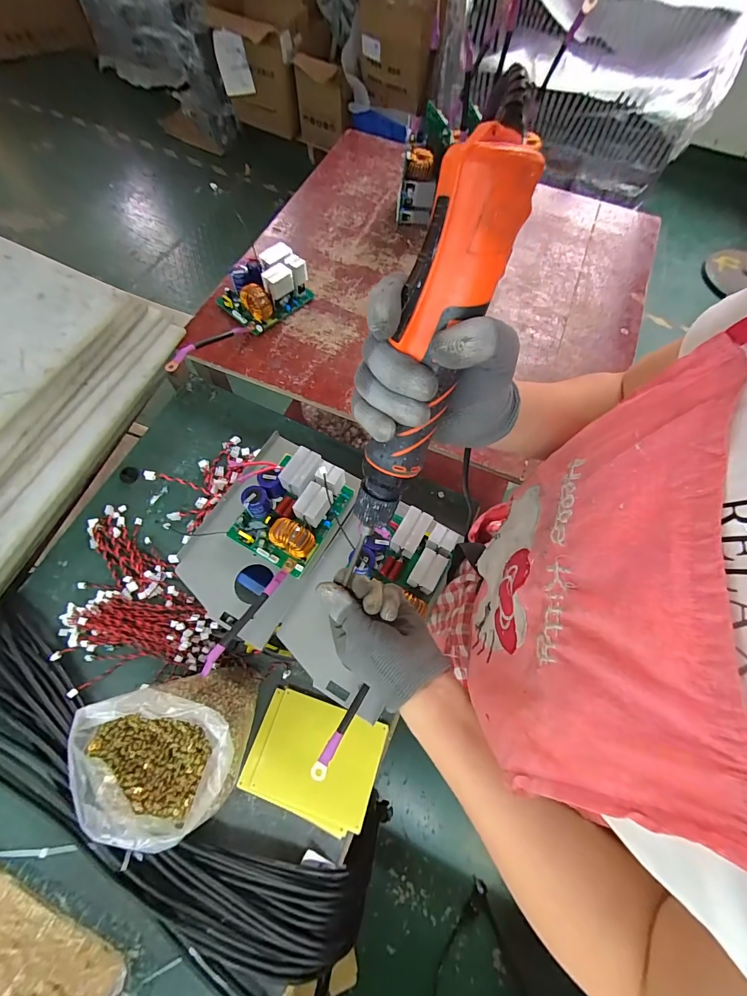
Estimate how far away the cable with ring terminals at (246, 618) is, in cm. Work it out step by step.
Opposite edges: (291, 560), (200, 674)
Actual span ≈ 18.7 cm
Span in the image = √((291 - 200)² + (674 - 560)²) = 146 px
Focal length ≈ 380 px
Depth = focal length × actual span / span in the image = 380 × 18.7 / 146 = 48.7 cm
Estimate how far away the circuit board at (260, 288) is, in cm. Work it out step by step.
Opposite edges: (227, 313), (305, 260)
Actual span ≈ 17.6 cm
Span in the image = √((305 - 227)² + (313 - 260)²) = 94 px
Depth = focal length × actual span / span in the image = 380 × 17.6 / 94 = 71.1 cm
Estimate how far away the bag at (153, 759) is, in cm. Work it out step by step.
Opposite edges: (67, 741), (247, 741)
Actual span ≈ 21.4 cm
Span in the image = 247 - 67 = 180 px
Depth = focal length × actual span / span in the image = 380 × 21.4 / 180 = 45.2 cm
